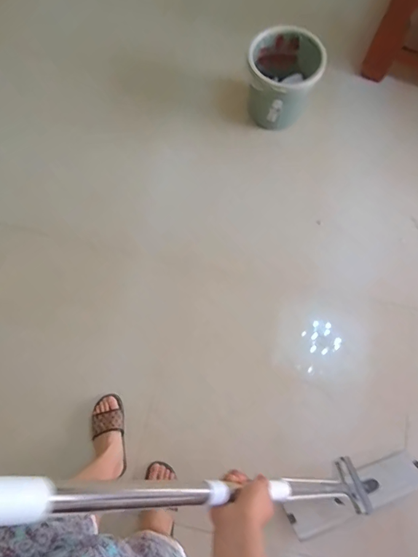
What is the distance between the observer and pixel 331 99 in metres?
1.943

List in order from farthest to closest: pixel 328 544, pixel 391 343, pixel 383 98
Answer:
pixel 383 98 > pixel 391 343 > pixel 328 544

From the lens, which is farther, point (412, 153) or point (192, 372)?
point (412, 153)

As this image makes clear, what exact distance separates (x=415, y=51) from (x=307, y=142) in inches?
23.71

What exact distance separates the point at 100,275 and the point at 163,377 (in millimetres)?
454

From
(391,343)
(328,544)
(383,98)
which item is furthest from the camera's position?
(383,98)

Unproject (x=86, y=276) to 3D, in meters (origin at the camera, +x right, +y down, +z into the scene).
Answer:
(-0.462, -0.006, 1.498)

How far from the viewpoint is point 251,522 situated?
464 millimetres

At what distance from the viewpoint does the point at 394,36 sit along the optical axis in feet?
5.613

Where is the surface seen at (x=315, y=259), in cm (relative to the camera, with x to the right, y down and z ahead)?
(52.0, -9.5, 194.7)

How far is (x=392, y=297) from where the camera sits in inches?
68.10

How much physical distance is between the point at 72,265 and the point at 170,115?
830mm

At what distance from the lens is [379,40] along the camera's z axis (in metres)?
1.744

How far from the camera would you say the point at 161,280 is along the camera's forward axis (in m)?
1.527

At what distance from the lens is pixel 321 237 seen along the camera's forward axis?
6.088ft

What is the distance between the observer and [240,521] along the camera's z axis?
46.5 centimetres

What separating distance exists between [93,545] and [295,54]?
170.5 centimetres

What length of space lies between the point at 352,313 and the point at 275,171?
2.426 ft

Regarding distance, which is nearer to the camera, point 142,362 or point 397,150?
point 142,362

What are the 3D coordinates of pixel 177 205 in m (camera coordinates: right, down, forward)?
(-0.134, -0.317, 1.717)

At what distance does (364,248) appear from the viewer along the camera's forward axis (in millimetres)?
1856

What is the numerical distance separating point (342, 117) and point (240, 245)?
0.856 m

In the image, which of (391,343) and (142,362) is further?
(391,343)
